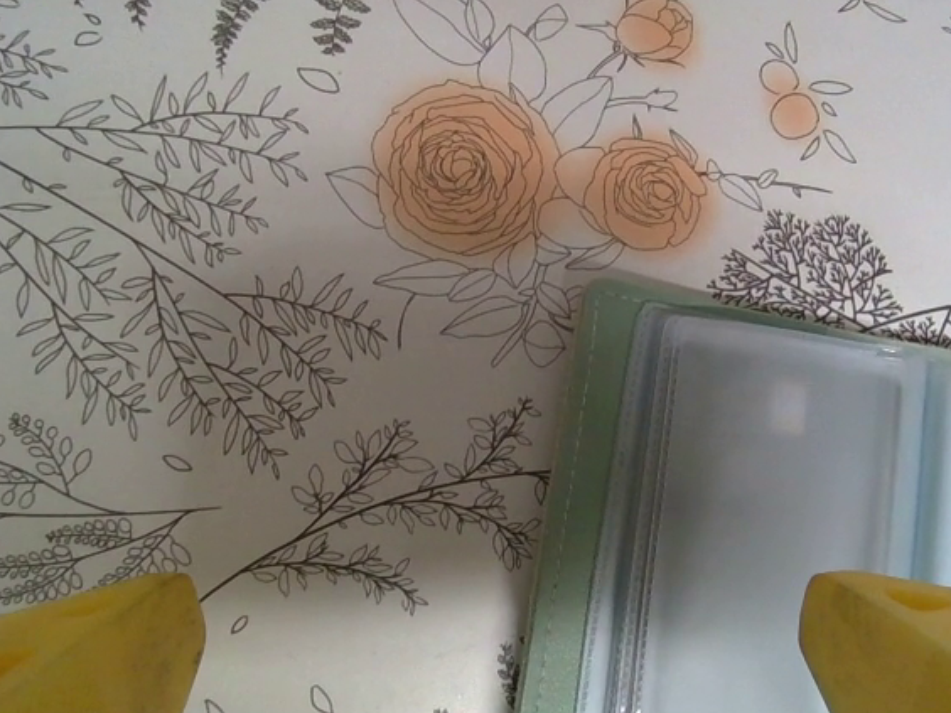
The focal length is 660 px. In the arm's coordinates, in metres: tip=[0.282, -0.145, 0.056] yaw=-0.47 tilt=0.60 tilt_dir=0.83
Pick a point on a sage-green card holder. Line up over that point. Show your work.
Sage-green card holder: pixel (746, 454)
Going straight down, the gripper lands at: (487, 549)
Offset right in the picture ≈ 0.058 m
Offset up in the picture ≈ 0.018 m
Picture right, in the arm's axes = (cos(yaw), sin(yaw)) = (cos(-0.47), sin(-0.47)) = (0.892, -0.453)
Picture up, in the arm's axes = (-sin(yaw), cos(yaw)) = (0.453, 0.892)
Move = offset right · picture right + offset up · picture up = 0.058 · (0.892, -0.453) + 0.018 · (0.453, 0.892) = (0.060, -0.010) m
Target = tip + move = (0.282, -0.145) + (0.060, -0.010) = (0.342, -0.155) m
Length of the move = √(0.060² + (-0.010)²) = 0.061 m
Lined up before moving (within 0.02 m)? 0.061 ≥ 0.02, so no
